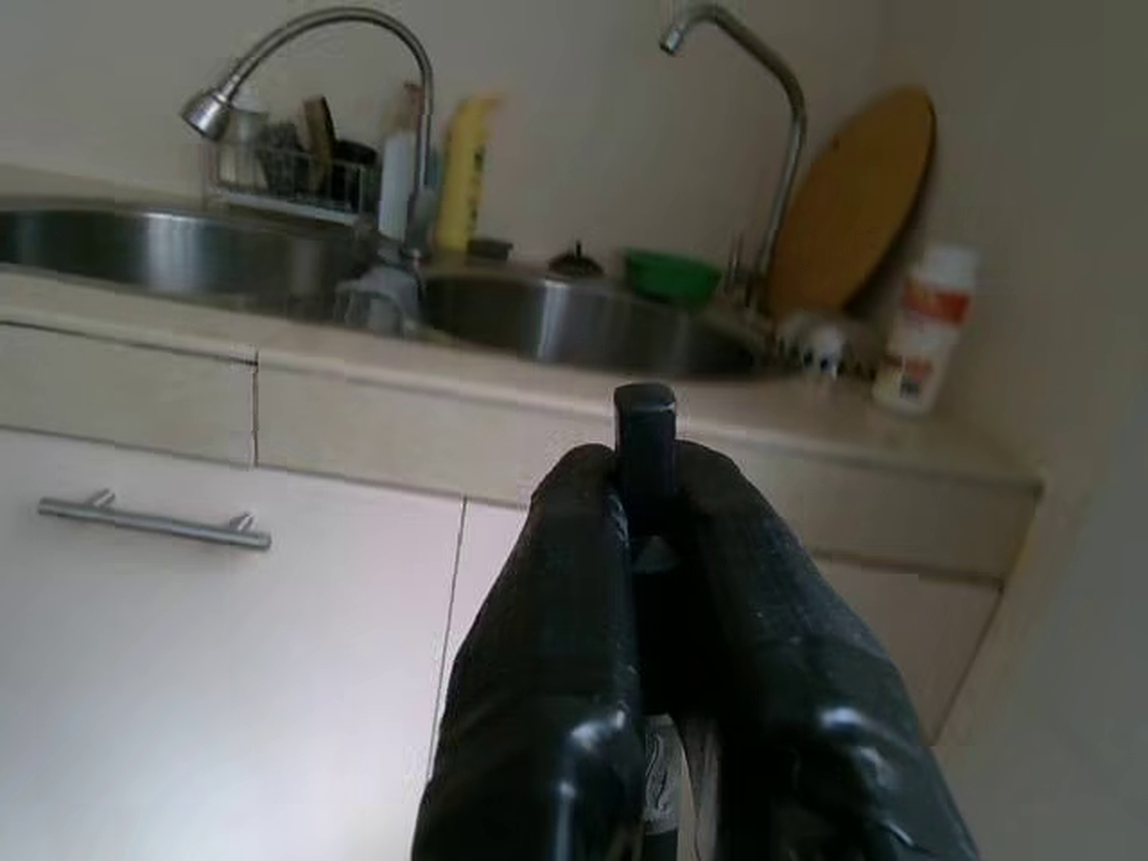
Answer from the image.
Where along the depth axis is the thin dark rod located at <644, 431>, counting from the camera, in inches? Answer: Approx. 3.2 inches.
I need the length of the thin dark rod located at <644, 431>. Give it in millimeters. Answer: Approx. 17 millimeters.
